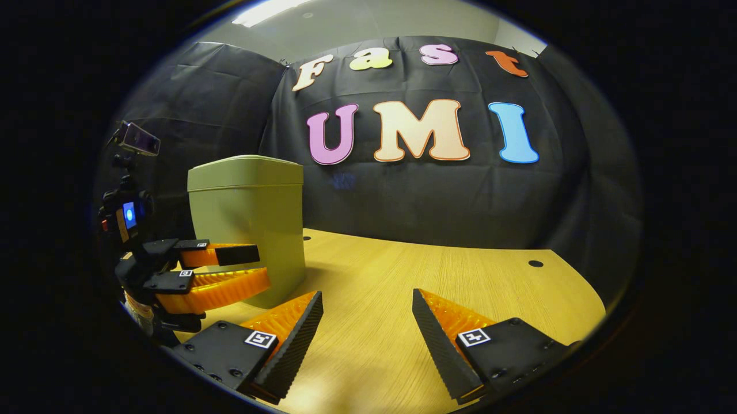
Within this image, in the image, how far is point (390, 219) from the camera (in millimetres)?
745

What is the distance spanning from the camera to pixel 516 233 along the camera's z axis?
0.534 metres

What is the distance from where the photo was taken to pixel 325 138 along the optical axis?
2.623 feet

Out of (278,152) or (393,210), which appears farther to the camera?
(278,152)

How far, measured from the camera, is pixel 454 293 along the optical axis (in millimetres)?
353

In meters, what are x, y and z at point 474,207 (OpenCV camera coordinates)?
(0.384, -0.026, 0.597)

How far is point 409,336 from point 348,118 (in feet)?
2.924

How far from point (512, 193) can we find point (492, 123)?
319mm

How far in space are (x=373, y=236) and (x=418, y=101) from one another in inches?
27.26

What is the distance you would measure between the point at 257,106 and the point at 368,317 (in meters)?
1.268

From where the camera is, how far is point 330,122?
77.4 cm

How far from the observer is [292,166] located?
31.8 cm

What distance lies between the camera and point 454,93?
21.23 inches

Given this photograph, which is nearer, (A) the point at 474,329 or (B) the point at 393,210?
(A) the point at 474,329

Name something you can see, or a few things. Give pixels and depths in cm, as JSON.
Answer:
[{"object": "bare desktop", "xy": [460, 276], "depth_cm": 42.8}]

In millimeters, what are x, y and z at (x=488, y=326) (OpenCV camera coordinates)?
(64, 69, 63)

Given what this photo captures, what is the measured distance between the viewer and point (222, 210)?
0.702ft

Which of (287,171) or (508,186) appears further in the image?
(508,186)
